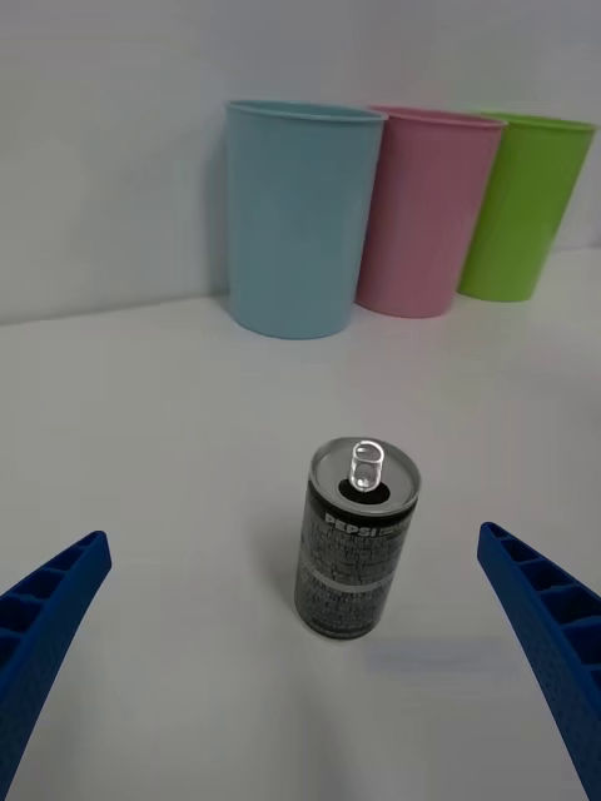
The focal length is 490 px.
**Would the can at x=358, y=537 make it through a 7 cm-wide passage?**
yes

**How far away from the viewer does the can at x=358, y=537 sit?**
roughly 21.7 cm

